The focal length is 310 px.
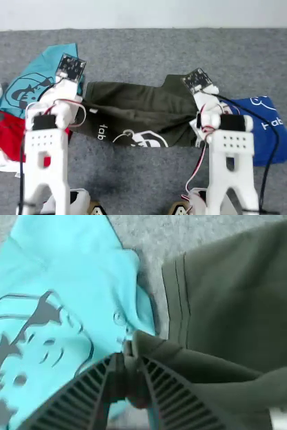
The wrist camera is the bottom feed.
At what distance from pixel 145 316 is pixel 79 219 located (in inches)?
4.35

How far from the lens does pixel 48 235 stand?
0.28 metres

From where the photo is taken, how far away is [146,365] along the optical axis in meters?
0.12

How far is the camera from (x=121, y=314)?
0.847 ft

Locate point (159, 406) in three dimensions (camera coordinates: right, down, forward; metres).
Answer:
(0.005, 0.026, 0.099)

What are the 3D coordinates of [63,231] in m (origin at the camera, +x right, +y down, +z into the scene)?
(-0.073, -0.084, 0.283)

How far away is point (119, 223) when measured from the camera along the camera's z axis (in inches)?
10.43

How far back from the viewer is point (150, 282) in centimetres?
26.3

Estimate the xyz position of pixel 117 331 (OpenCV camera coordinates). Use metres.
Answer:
(-0.021, 0.008, 0.258)

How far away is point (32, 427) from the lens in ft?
0.29

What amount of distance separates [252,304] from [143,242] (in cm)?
10.2

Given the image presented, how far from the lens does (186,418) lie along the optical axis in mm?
92

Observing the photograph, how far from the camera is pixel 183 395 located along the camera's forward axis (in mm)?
103

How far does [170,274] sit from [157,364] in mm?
144

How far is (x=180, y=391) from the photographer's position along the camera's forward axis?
0.340 feet

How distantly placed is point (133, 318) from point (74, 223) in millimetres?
107

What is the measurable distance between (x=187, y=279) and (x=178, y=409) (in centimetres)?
16.4
